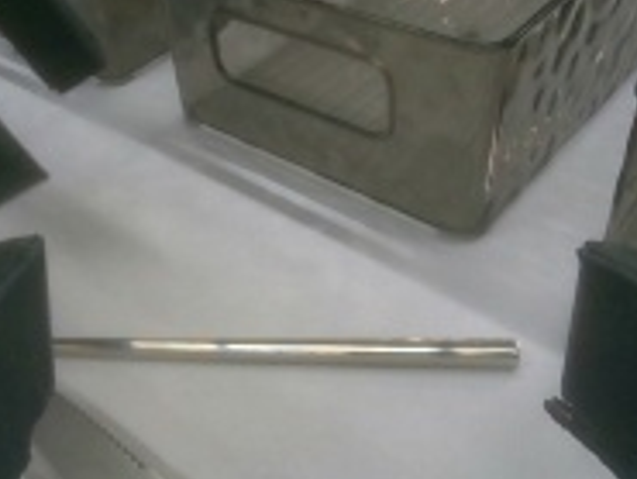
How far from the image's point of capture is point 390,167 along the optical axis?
269 mm

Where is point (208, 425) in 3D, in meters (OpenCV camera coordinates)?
(-0.033, 0.054, 0.218)

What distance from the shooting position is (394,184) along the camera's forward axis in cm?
27.5

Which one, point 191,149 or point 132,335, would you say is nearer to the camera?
point 132,335

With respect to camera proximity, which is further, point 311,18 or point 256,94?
point 256,94

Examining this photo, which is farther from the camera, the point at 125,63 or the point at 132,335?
the point at 125,63

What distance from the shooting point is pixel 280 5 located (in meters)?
0.26

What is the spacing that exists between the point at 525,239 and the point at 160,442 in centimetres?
14.4

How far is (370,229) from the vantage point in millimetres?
279

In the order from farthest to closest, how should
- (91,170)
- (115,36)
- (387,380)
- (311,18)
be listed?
(115,36)
(91,170)
(311,18)
(387,380)

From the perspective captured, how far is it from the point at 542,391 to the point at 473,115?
0.276ft

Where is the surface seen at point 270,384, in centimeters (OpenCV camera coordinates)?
(-1.5, 4.4, 22.8)

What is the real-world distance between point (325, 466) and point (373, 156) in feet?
0.37

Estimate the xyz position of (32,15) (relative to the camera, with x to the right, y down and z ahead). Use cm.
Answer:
(-9.8, -7.7, 24.7)

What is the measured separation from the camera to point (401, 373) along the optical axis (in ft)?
0.76

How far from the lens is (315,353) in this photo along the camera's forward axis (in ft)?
0.77

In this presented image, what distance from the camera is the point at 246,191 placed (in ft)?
0.98

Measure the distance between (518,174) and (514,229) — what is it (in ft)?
0.07

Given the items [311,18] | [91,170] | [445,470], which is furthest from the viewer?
[91,170]

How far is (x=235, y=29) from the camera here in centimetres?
28.0

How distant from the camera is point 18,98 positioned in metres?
0.36

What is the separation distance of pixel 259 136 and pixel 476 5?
16.3 cm

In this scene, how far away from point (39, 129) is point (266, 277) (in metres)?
0.15
